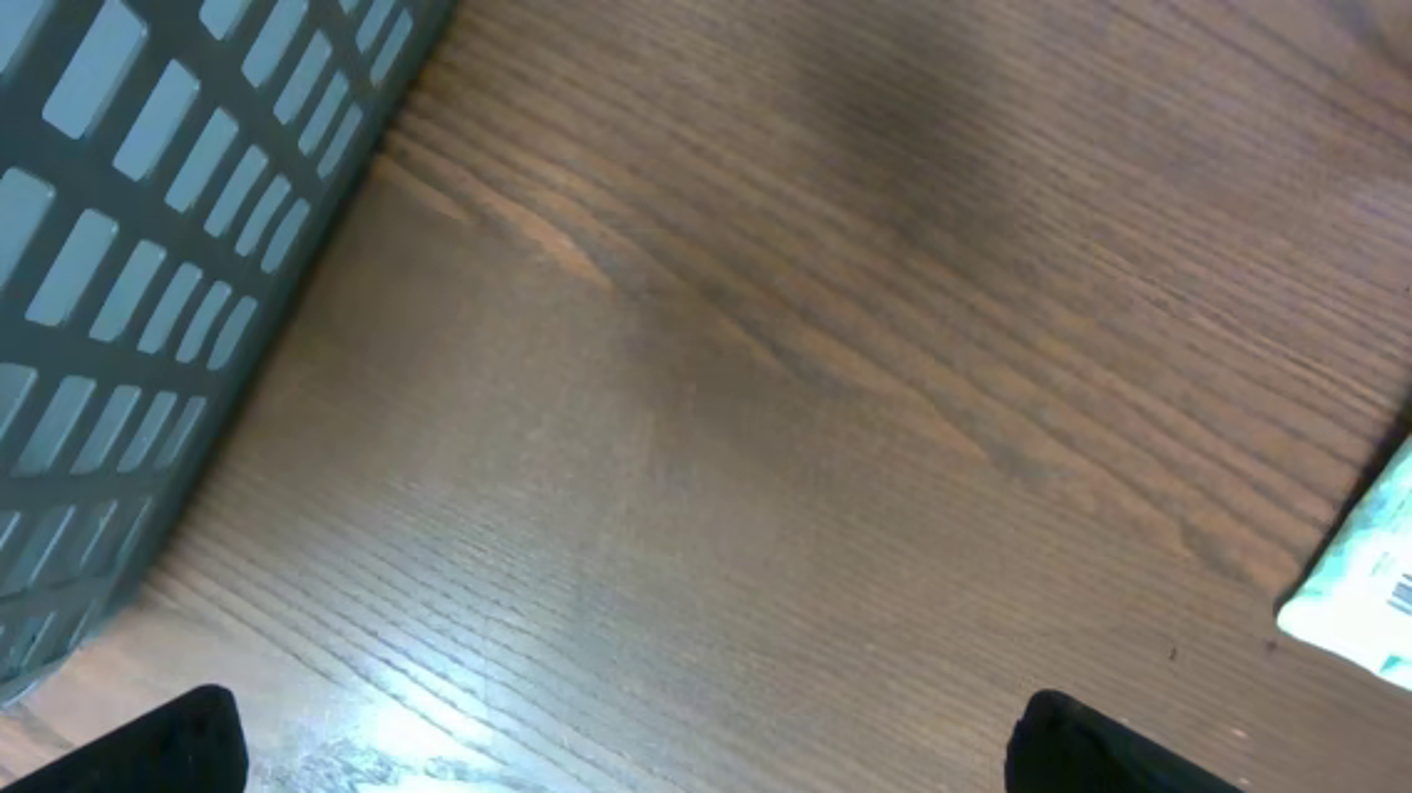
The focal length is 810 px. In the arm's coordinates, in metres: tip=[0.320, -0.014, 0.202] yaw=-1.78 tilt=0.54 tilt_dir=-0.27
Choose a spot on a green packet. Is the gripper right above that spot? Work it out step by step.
Green packet: pixel (1348, 610)
Where the gripper would land: (599, 585)
Error right in the picture ≈ 0.291 m
Error up in the picture ≈ -0.008 m
Picture right, in the arm's axes = (cos(yaw), sin(yaw)) = (cos(-1.78), sin(-1.78)) = (-0.208, -0.978)
Picture up, in the arm's axes = (-sin(yaw), cos(yaw)) = (0.978, -0.208)
Move = error right · picture right + error up · picture up = 0.291 · (-0.208, -0.978) + (-0.008) · (0.978, -0.208) = (-0.068, -0.283) m
New position = tip + move = (0.320, -0.014) + (-0.068, -0.283) = (0.252, -0.297) m
Distance to move = √((-0.068)² + (-0.283)²) = 0.291 m
Lined up (within 0.02 m)? 0.291 ≥ 0.02, so no
